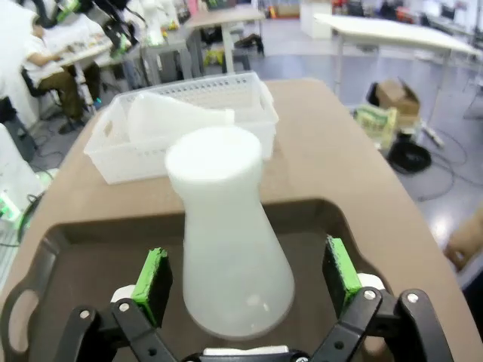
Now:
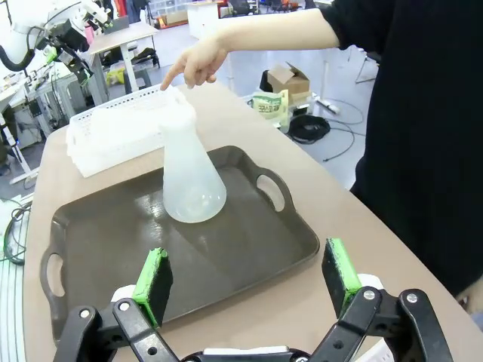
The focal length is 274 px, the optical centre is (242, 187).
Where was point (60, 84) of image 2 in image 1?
[150, 52]
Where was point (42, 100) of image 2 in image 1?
[132, 65]
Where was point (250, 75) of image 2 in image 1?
[357, 84]
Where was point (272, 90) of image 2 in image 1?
[378, 105]
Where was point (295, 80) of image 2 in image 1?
[405, 100]
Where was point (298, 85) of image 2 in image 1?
[407, 107]
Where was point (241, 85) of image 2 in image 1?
[346, 93]
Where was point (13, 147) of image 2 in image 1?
[90, 106]
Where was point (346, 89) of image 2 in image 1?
[453, 122]
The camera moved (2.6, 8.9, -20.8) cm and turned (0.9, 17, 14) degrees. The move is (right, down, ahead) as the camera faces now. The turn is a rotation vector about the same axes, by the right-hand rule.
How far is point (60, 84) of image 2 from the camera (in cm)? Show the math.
Same point in image 1: (150, 52)
Lens distortion: too large to triangulate
Depth ≈ 171.9 cm
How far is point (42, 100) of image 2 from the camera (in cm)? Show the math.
Same point in image 1: (132, 65)
Lens distortion: too large to triangulate
Depth ≈ 192.7 cm
